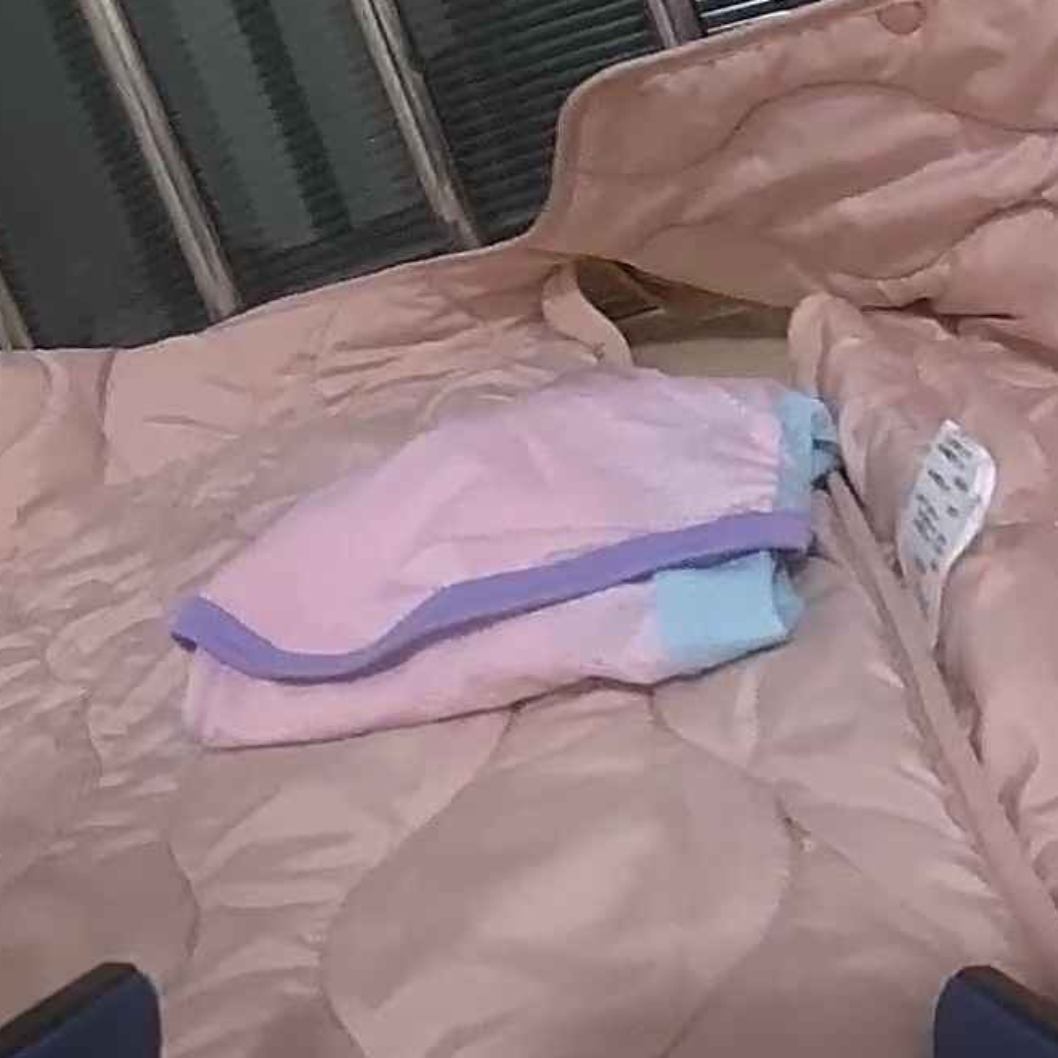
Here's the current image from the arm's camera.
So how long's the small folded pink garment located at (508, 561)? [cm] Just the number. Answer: 15.9
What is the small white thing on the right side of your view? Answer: It is a white fabric tag with dark printed marks on it.
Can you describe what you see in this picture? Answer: A folded pink garment with purple trim and light blue cuffs lies on a pinkish quilted fabric, with dark panels and metal-looking bars behind it and two dark blue gripper tips at the bottom corners.
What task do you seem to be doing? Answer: Folding or handling clothing
